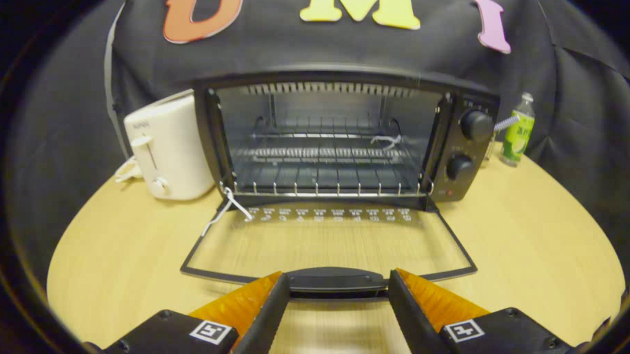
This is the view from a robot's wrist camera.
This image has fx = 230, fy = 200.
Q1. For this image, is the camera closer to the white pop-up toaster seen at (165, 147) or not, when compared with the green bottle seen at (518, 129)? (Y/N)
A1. Y

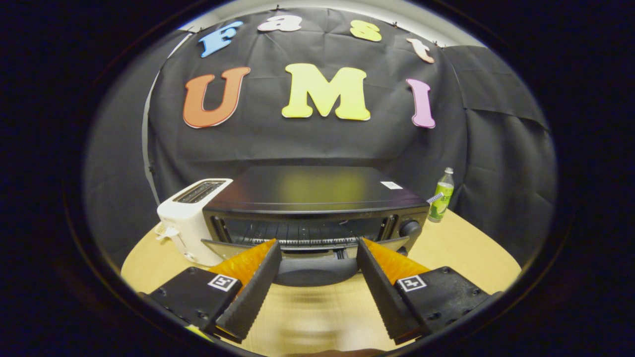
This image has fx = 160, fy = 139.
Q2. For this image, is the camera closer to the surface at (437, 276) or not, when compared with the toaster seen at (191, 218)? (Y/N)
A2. Y

